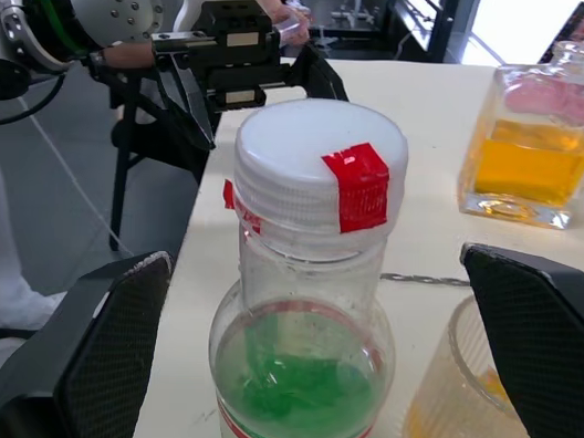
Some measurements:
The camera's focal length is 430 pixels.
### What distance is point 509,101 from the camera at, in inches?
13.3 inches

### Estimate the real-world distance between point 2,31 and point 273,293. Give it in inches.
12.8 inches

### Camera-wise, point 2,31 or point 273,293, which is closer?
Point 273,293

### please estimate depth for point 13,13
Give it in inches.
11.8 inches

